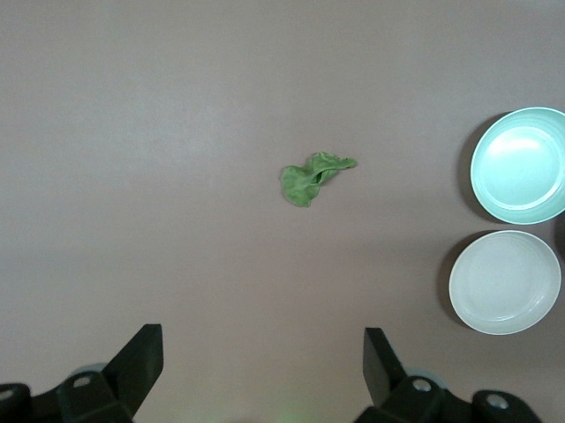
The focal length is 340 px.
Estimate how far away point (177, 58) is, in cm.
58.7
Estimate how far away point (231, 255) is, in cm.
64.2
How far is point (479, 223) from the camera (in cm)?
61.9
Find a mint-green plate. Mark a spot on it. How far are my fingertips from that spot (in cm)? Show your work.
Where the fingertips would meet: at (263, 344), depth ≈ 16.4 cm
Mint-green plate: at (518, 158), depth ≈ 59.0 cm
Ahead = object depth − fingertip depth = 59.0 − 16.4 = 42.6 cm
Right of the fingertips ≈ 41.7 cm
Down from the fingertips ≈ -16.2 cm
Distance = √(ahead² + right² + down²) = √(42.6² + 41.7² + (-16.2)²) = 61.8 cm
